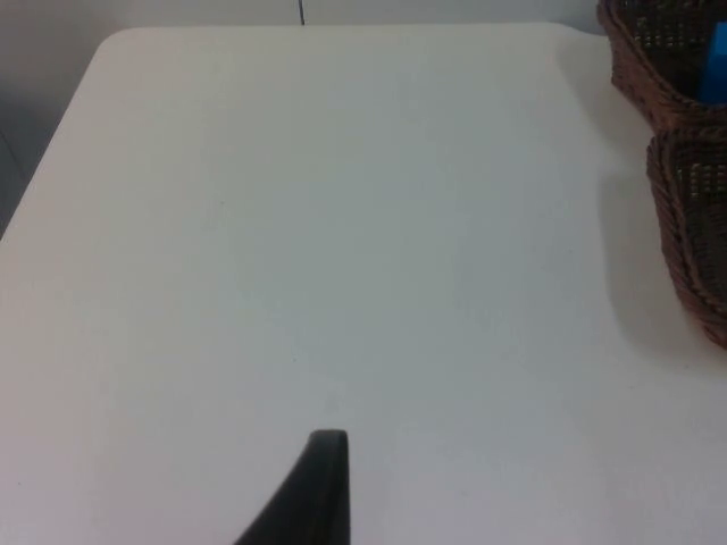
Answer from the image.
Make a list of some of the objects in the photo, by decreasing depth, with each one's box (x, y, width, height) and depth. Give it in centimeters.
1. brown wicker basket: [598, 0, 129, 132], 66.4 cm
2. brown wicker basket: [647, 126, 80, 221], 53.2 cm

